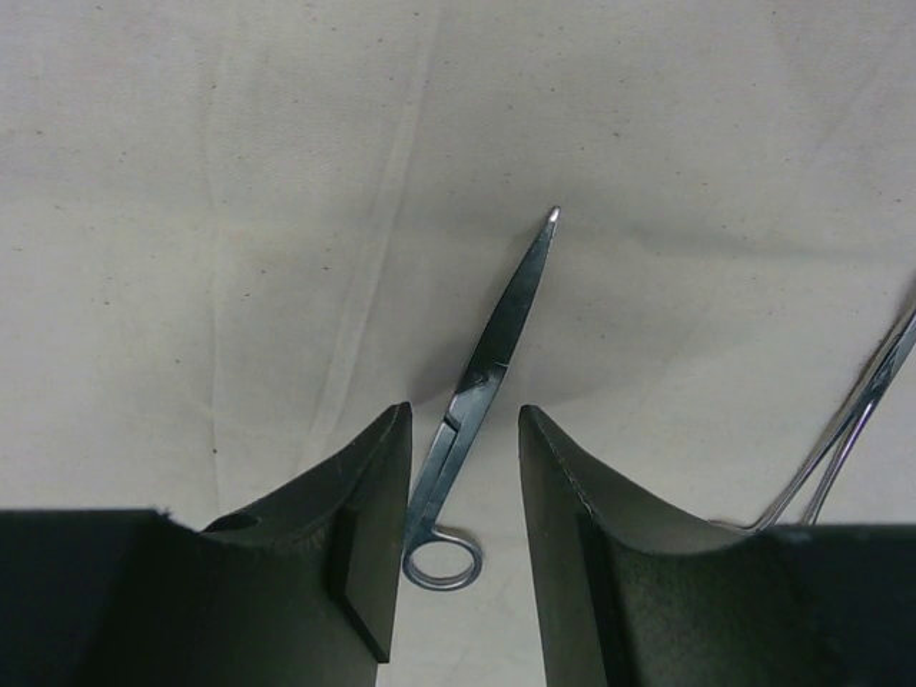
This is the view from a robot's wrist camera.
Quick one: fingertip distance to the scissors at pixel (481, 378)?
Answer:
about 1.2 centimetres
